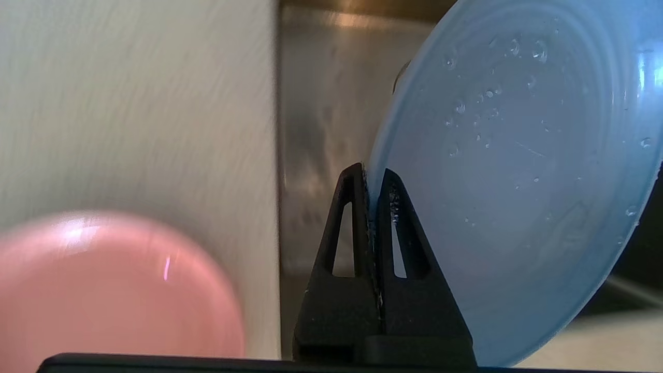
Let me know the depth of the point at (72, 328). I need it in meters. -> Looks like 0.262 meters.
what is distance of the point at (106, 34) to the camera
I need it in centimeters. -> It's roughly 24.3 centimeters from the lens.
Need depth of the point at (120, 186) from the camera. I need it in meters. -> Depth: 0.258 meters.
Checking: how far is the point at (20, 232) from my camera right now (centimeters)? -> Somewhere near 24.5 centimeters.
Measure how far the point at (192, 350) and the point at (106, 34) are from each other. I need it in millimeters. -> About 256 millimeters.
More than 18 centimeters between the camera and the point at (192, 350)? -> yes
